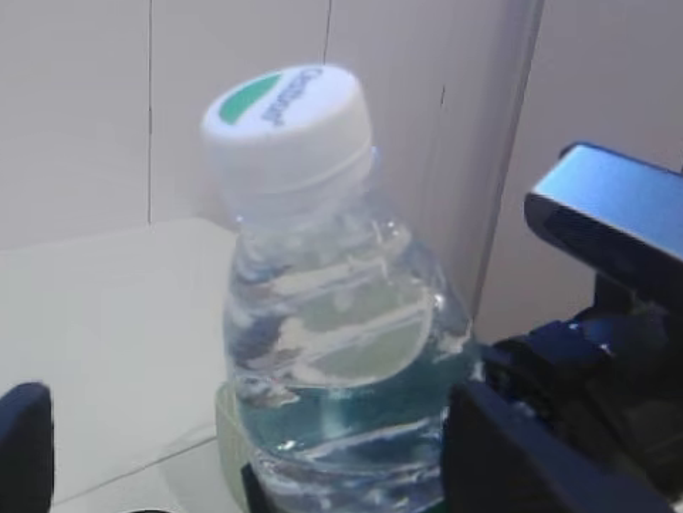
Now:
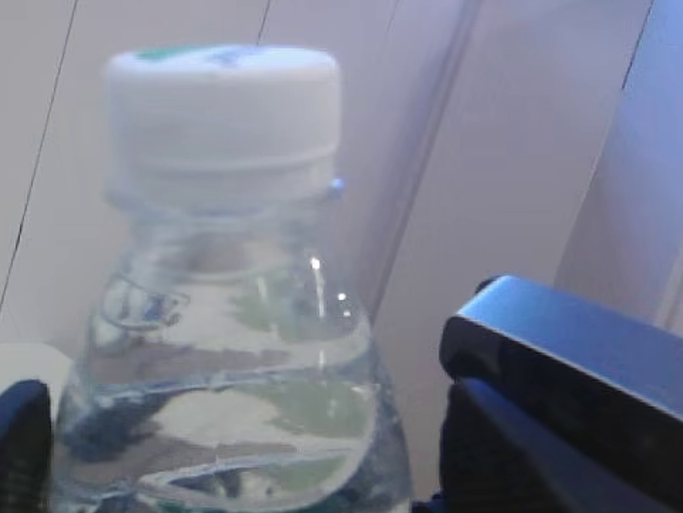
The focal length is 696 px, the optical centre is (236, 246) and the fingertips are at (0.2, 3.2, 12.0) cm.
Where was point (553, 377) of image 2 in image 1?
[615, 241]
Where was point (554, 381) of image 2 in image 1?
[617, 244]
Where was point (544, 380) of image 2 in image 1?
[610, 243]
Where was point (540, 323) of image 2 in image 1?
[608, 197]
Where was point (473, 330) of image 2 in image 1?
[546, 205]
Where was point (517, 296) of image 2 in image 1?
[589, 170]
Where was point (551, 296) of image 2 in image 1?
[624, 176]
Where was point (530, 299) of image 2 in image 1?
[599, 174]
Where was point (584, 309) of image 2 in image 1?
[646, 180]
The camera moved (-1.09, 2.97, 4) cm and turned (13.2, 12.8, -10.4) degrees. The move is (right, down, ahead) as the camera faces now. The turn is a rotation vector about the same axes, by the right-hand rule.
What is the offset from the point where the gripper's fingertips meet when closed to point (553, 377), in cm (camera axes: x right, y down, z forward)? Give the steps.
Same point in image 1: (615, 241)
Lens distortion: small
Corrected for the turn = (615, 241) rotated by (-13.2, -12.8, 10.4) degrees = (423, 449)
Parallax in x = 423 − 553 = -130 px
Pixels from centre = 423 − 236 = 187 px
Depth = (focal length × move right − pixels from centre × move ahead) ÷ parallax = (696 × (-1.09) − 187 × 4) ÷ (-130) = (-758.64 − 748) ÷ (-130) = -1506.64 ÷ (-130) = 11.6 cm
Right of the camera = (x − centre x) × depth ÷ focal length = (553 − 236) × 11.6 ÷ 696 = 5.3 cm
Down from the camera = (y − centre y) × depth ÷ focal length = (377 − 246) × 11.6 ÷ 696 = 2.2 cm
From the fingertips = (right, down, depth) − fingertips = (5.3, 2.2, 11.6) − (0.2, 3.2, 12.0) = (5.1, -1.0, -0.4) cm
Would closing now pinch that exact spot? maybe
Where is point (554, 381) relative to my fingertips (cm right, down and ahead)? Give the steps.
Same point in image 1: (617, 244)
Lens distortion: small
Corrected for the turn = (617, 244) rotated by (-13.2, -12.8, 10.4) degrees = (424, 452)
Parallax in x = 424 − 554 = -130 px
Pixels from centre = 424 − 236 = 188 px
Depth = (focal length × move right − pixels from centre × move ahead) ÷ parallax = (696 × (-1.09) − 188 × 4) ÷ (-130) = (-758.64 − 752) ÷ (-130) = -1510.64 ÷ (-130) = 11.6 cm
Right of the camera = (x − centre x) × depth ÷ focal length = (554 − 236) × 11.6 ÷ 696 = 5.3 cm
Down from the camera = (y − centre y) × depth ÷ focal length = (381 − 246) × 11.6 ÷ 696 = 2.2 cm
From the fingertips = (right, down, depth) − fingertips = (5.3, 2.2, 11.6) − (0.2, 3.2, 12.0) = (5.1, -1.0, -0.4) cm
Would closing now pinch that exact spot? no
